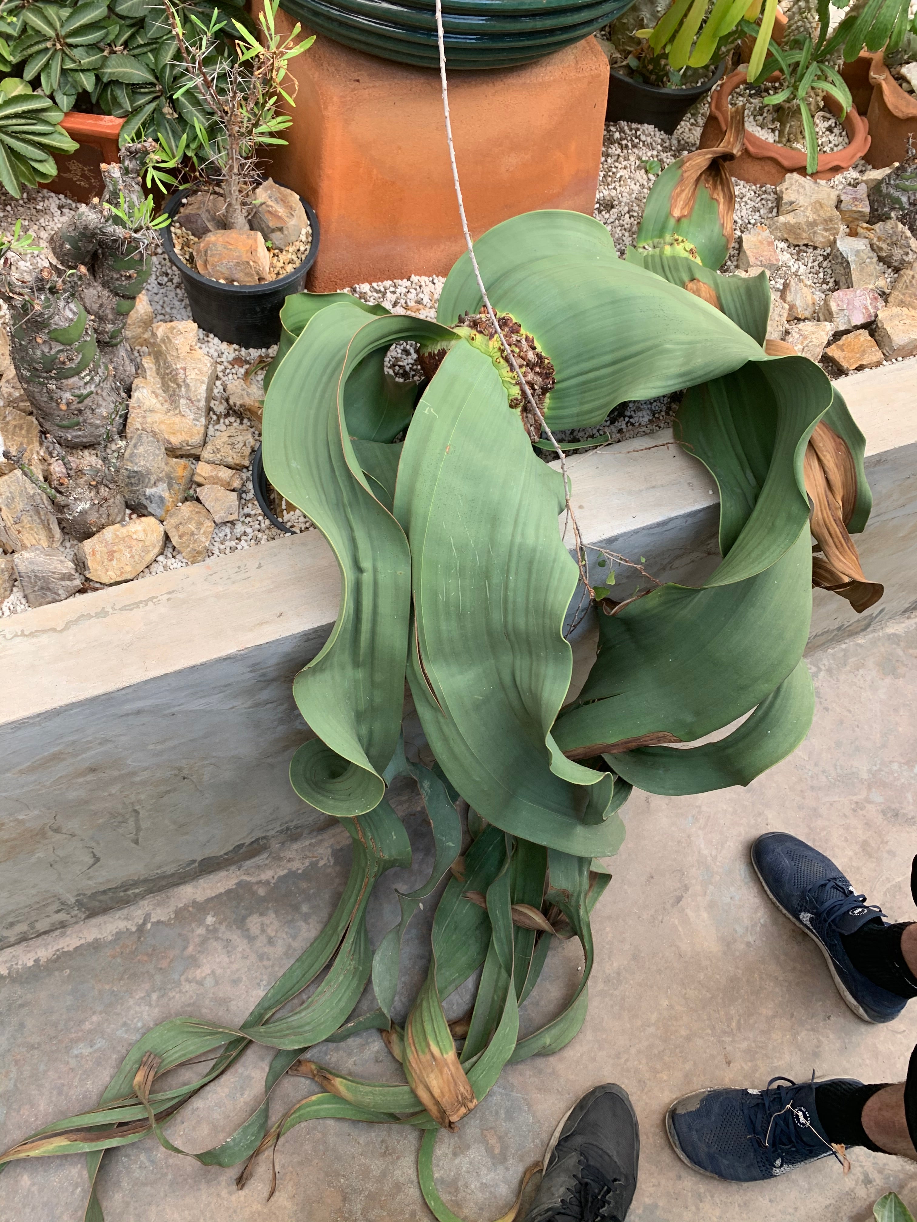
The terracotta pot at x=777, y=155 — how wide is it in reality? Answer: 26 centimeters
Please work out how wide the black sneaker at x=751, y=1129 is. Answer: 12 centimeters
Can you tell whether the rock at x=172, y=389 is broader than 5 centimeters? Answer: yes
